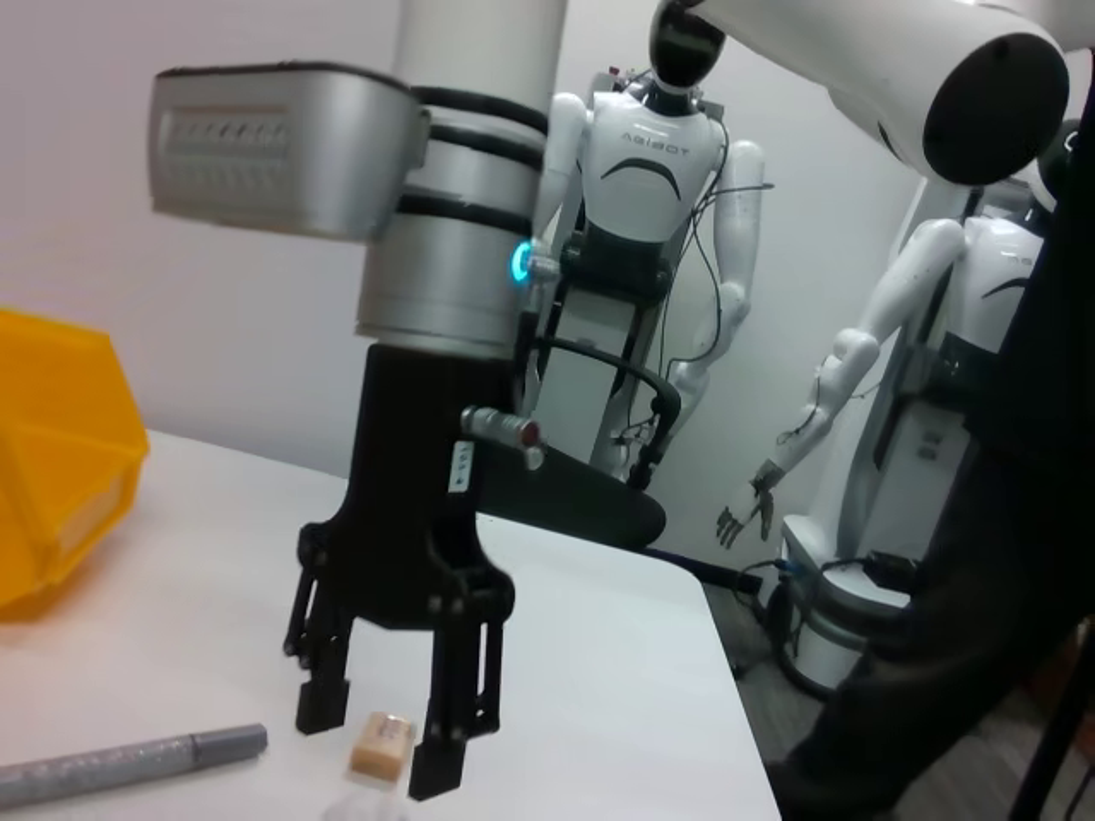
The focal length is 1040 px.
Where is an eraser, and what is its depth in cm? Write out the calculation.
Position in the image: (382, 751)
Edges: (374, 775), (394, 715)
Apparent size = sqrt((394 - 374)^2 + (775 - 715)^2) = 63 px
Real size ≈ 3.0 cm
Depth = focal length * real size / apparent size = 1040 * 3.0 / 63 = 49.5 cm
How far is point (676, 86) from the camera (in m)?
2.201
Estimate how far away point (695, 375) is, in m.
2.334
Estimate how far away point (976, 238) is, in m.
2.375
